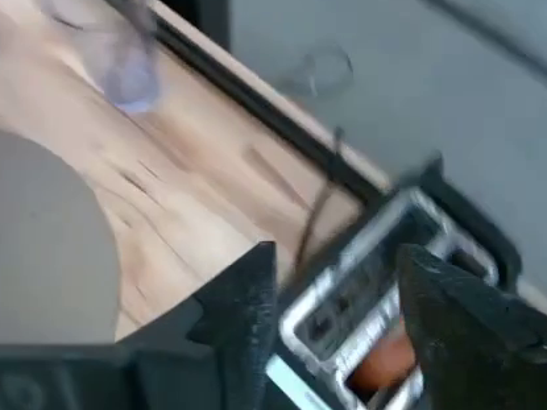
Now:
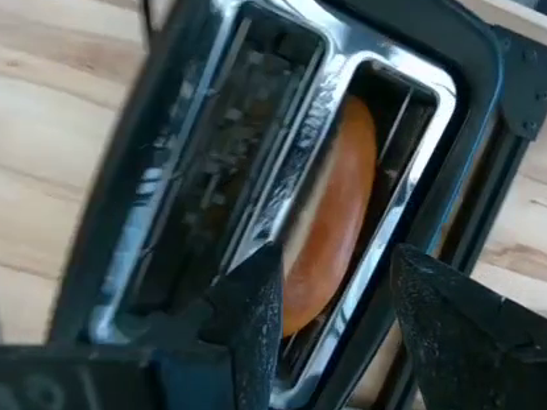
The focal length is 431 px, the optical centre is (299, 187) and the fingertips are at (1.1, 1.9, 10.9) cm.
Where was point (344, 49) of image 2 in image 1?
[449, 240]
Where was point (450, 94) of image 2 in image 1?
[494, 270]
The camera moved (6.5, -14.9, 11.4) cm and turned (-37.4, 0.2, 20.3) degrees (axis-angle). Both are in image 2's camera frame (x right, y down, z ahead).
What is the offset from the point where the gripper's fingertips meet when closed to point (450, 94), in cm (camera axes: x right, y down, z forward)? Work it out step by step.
Match in image 1: (494, 270)
Lens distortion: small
With the camera's turn undone = (494, 270) rotated by (37.4, -0.2, -20.3) degrees = (486, -112)
Parallax in y = -112 - 94 = -206 px
Pixels from centre = -112 - 187 = -299 px
Depth = (focal length * move down - pixels from centre * move ahead) / parallax = (431 * (-14.9) - (-299) * 11.4) / (-206) = (-6421.9 - (-3408.6)) / (-206) = -3013.3 / (-206) = 14.6 cm
Right of the camera = (x - centre x) * depth / focal length = (450 - 299) * 14.6 / 431 = 5.1 cm
Down from the camera = (y - centre y) * depth / focal length = (94 - 187) * 14.6 / 431 = -3.2 cm
From the fingertips = (right, down, depth) - fingertips = (5.1, -3.2, 14.6) - (1.1, 1.9, 10.9) = (4.0, -5.1, 3.7) cm
Between the fingers? no
